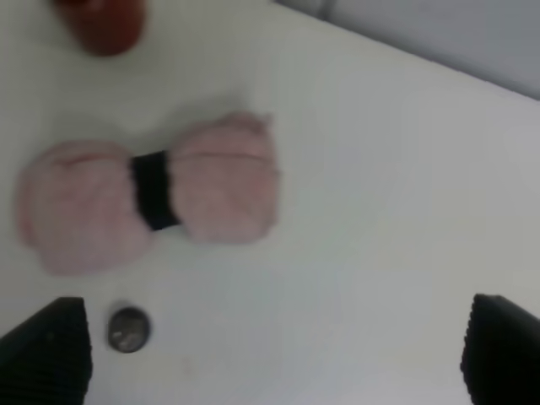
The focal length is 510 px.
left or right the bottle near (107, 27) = Left.
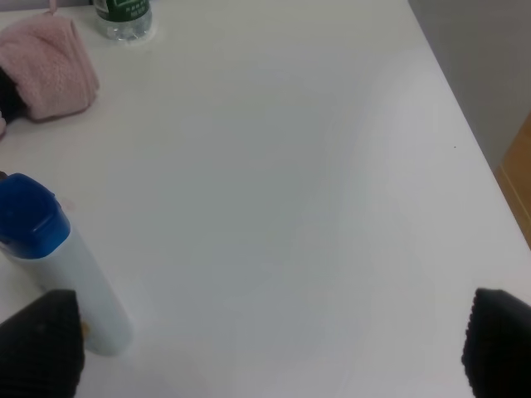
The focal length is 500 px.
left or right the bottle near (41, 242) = Left.
